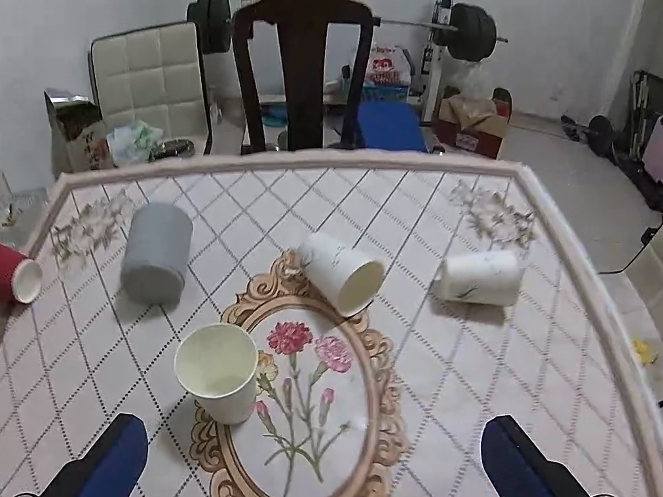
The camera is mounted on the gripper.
A point further along the ray from the white paper cup @ (343,273) past the red cup @ (1,273) lies on which side of the red cup @ (1,273), right or left? left
After rotating the image 180 degrees, does the white paper cup @ (343,273) appear to the left of the red cup @ (1,273)? yes
